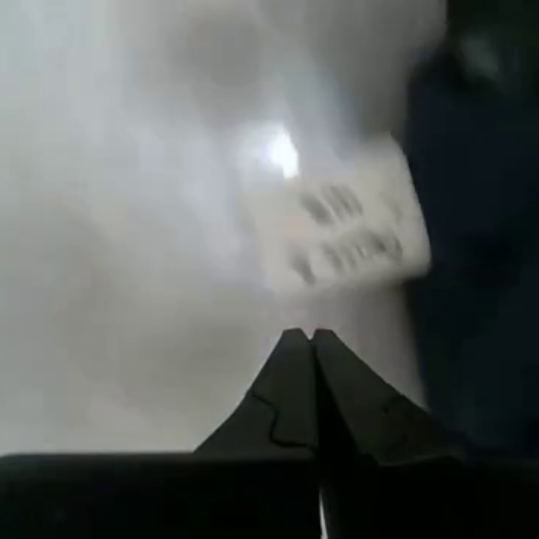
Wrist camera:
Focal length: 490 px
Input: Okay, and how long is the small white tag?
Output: 53 mm
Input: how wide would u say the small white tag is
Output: 37 mm
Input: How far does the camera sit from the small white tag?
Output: 152 mm
